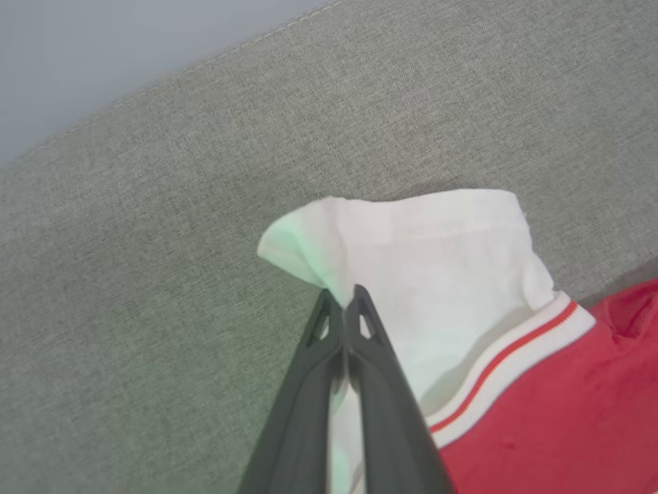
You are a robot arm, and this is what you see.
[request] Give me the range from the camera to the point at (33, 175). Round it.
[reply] 17cm
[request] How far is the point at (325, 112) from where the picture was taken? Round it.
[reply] 16cm
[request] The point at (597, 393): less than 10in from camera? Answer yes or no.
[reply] yes
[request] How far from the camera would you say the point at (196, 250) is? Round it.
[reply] 16cm
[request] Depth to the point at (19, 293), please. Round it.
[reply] 16cm
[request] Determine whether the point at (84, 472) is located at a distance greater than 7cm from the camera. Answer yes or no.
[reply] yes
